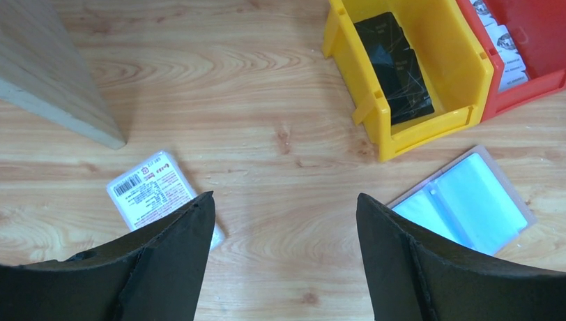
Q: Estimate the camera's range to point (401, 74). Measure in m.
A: 0.348m
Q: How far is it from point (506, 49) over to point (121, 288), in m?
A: 0.457m
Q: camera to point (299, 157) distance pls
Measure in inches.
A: 13.2in
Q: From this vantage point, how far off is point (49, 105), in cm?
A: 21.6cm
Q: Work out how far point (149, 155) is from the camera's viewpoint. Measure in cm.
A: 33.1cm
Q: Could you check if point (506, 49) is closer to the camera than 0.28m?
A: no
